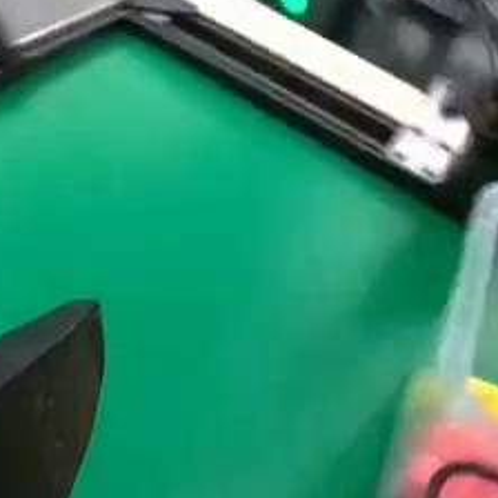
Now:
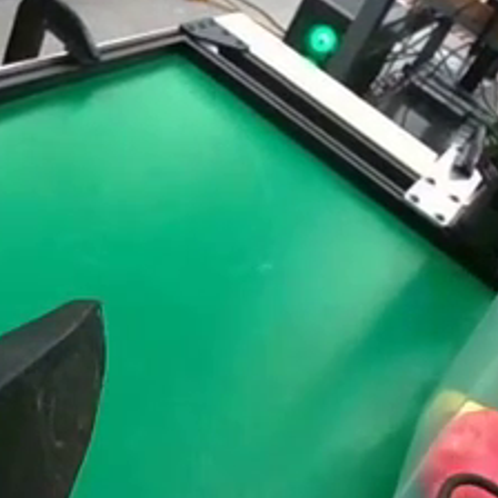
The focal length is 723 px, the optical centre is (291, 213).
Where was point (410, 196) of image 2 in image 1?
[393, 154]
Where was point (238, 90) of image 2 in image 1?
[192, 61]
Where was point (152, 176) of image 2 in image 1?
[102, 181]
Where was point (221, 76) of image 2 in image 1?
[171, 49]
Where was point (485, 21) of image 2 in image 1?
out of view
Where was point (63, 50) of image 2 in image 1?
out of view
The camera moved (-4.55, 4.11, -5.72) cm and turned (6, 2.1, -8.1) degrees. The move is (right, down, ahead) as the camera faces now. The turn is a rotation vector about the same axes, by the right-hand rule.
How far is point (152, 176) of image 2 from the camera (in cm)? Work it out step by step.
Match in image 1: (102, 181)
Lens distortion: small
Without the rotation = (102, 181) rotated by (-6, -2.1, 8.1) degrees = (75, 228)
Parallax in x = 75 − 152 = -77 px
Pixels from centre = 75 − 291 = -216 px
Depth = (focal length × move right − pixels from centre × move ahead) / parallax = (723 × (-4.55) − (-216) × (-5.72)) / (-77) = (-3289.65 − 1235.52) / (-77) = -4525.17 / (-77) = 58.8 cm
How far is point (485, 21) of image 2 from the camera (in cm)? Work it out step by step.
Match in image 1: out of view, so can't triangulate
Depth by eye ≈ 170.0 cm
